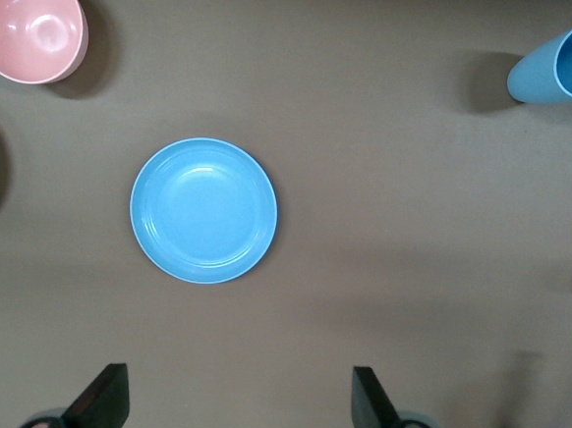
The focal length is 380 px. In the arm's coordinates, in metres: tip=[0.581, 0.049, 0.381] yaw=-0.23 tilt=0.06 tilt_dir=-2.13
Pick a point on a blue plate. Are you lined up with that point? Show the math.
Blue plate: at (203, 206)
Going straight down, the gripper lands at: (263, 233)
Gap right in the picture ≈ -0.083 m
Gap up in the picture ≈ 0.037 m
Picture right, in the arm's axes = (cos(yaw), sin(yaw)) = (cos(-0.23), sin(-0.23)) = (0.974, -0.228)
Picture up, in the arm's axes = (-sin(yaw), cos(yaw)) = (0.228, 0.974)
Move = gap right · picture right + gap up · picture up = -0.083 · (0.974, -0.228) + 0.037 · (0.228, 0.974) = (-0.072, 0.055) m
Target = tip + move = (0.581, 0.049) + (-0.072, 0.055) = (0.509, 0.104) m
Length of the move = √((-0.072)² + 0.055²) = 0.091 m
Lined up (within 0.02 m)? 0.091 ≥ 0.02, so no
